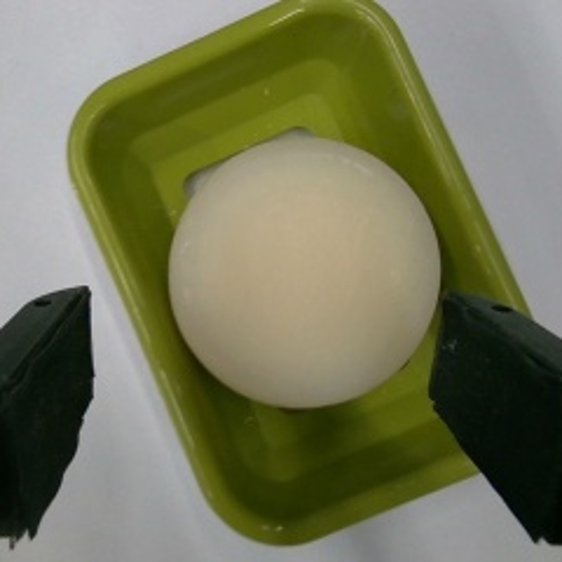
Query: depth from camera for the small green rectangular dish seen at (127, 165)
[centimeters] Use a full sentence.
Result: Relative to the camera, the small green rectangular dish seen at (127, 165) sits at a depth of 14.8 cm.
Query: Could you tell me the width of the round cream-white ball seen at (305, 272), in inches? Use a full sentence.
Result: The width of the round cream-white ball seen at (305, 272) is 2.5 in.
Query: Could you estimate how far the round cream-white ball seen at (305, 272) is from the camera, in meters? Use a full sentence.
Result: Looking through the camera, the round cream-white ball seen at (305, 272) is about 0.116 m away.
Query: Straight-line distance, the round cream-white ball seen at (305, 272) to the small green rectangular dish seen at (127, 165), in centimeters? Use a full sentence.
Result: The segment joining the round cream-white ball seen at (305, 272) and the small green rectangular dish seen at (127, 165) has a length of 6.4 cm.
